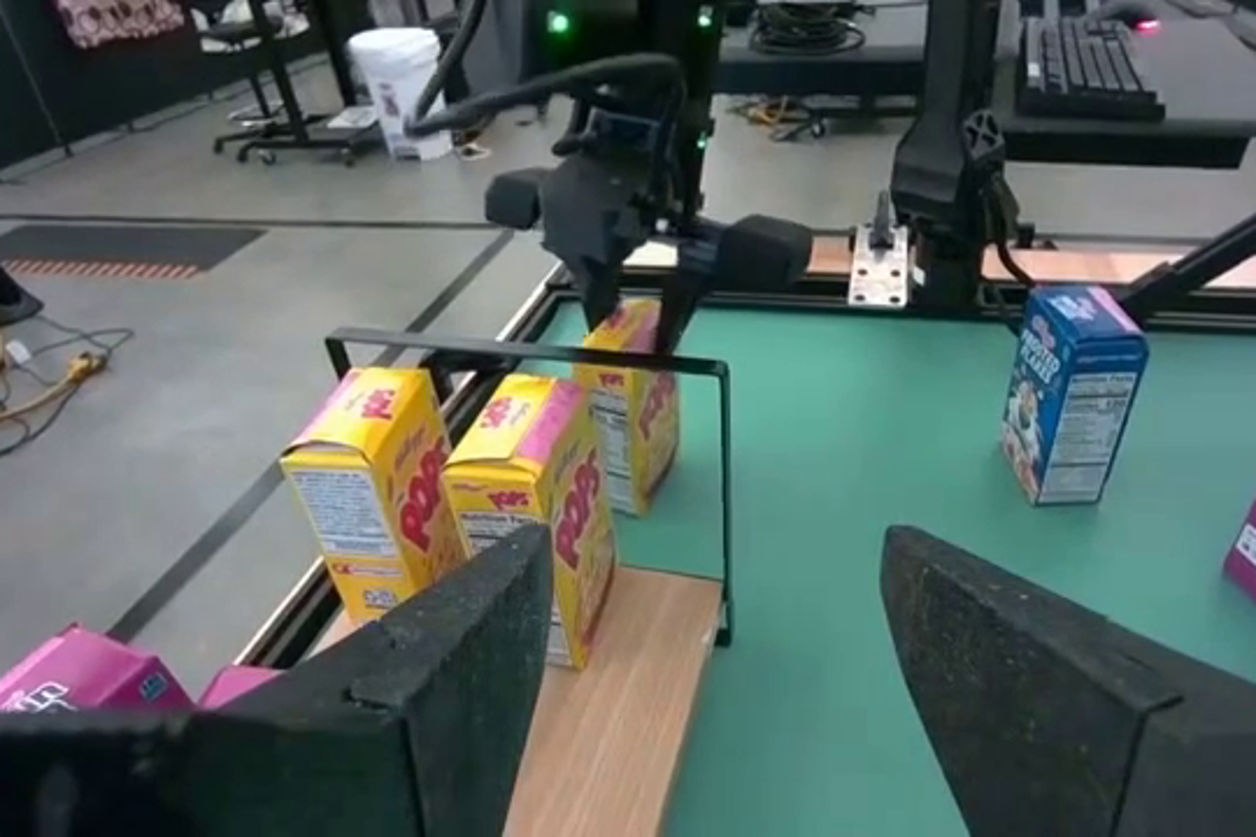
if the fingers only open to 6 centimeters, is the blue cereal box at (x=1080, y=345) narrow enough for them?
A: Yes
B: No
B

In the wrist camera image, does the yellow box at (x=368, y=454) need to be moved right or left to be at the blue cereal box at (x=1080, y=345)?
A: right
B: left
A

